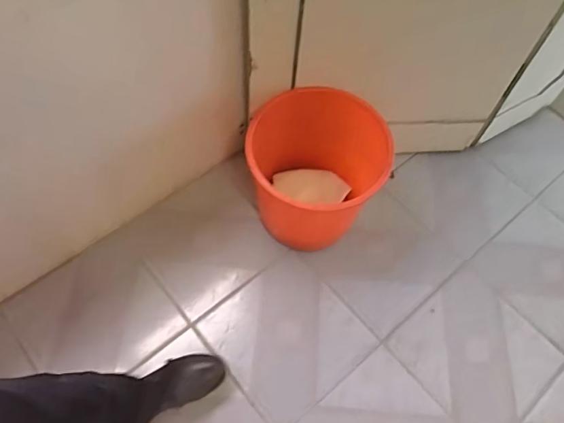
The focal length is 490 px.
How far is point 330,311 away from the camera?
113.3cm

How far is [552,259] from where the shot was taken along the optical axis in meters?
1.27

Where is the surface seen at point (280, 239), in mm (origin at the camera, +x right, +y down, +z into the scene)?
(-2, 68, 1177)

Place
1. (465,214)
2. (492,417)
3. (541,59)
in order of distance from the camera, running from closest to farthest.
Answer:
(492,417) < (541,59) < (465,214)

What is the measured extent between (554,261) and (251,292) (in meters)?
0.79

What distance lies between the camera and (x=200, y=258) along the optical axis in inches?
48.45

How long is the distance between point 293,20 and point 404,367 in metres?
0.78

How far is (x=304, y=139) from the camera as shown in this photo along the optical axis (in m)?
1.16

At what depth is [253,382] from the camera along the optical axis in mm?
1056

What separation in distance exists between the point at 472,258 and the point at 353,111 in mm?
502

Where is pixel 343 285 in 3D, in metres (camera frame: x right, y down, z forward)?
(0.147, 0.176, 1.162)

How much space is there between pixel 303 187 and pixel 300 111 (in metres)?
0.22

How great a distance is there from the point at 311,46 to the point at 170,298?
0.68 meters

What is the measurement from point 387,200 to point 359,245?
15.1cm

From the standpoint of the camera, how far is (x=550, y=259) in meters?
1.27

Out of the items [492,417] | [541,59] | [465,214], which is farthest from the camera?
[465,214]

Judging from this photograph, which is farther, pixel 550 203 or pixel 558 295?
pixel 550 203

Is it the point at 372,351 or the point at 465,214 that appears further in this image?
the point at 465,214

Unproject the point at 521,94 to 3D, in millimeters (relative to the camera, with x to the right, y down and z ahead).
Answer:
(629, -308, 1275)

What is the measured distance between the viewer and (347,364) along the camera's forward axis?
108.7 centimetres

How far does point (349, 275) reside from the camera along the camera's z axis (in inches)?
46.43

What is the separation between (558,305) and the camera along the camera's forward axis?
119.4cm

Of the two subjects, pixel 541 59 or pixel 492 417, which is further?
pixel 541 59
